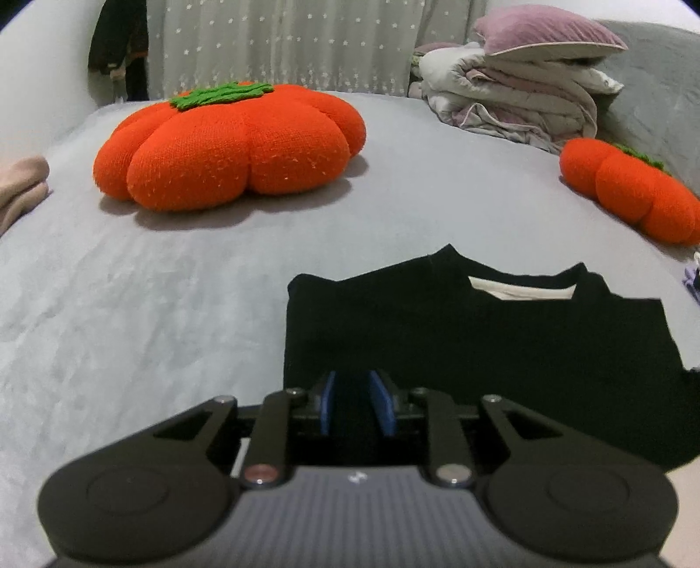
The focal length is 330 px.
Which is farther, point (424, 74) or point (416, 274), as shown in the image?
point (424, 74)

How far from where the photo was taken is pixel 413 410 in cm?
10.0

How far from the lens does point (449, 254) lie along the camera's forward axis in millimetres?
254

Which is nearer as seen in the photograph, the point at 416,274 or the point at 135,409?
the point at 135,409

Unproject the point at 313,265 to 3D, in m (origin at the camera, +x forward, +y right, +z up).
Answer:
(0.260, -0.036, 0.029)

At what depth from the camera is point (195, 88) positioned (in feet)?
5.580

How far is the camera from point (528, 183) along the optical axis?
498 millimetres

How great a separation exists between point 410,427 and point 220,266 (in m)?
0.209

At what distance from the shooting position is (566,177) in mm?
532

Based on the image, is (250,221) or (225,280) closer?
(225,280)

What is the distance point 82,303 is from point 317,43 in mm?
2214

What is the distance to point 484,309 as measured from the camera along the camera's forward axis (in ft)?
0.735

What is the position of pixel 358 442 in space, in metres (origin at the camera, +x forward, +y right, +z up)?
(0.140, 0.000, -0.064)

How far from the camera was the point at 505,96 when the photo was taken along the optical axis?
70.7cm

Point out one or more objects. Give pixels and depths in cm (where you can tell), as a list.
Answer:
- large orange pumpkin cushion [232,149]: 27.5 cm
- black garment [481,332]: 20.7 cm
- pillow [548,31]
- grey bed [153,306]: 20.8 cm

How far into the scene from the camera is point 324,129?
0.322 m

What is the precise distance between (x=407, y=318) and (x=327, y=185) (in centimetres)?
24.0

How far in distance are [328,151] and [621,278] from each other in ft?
1.260
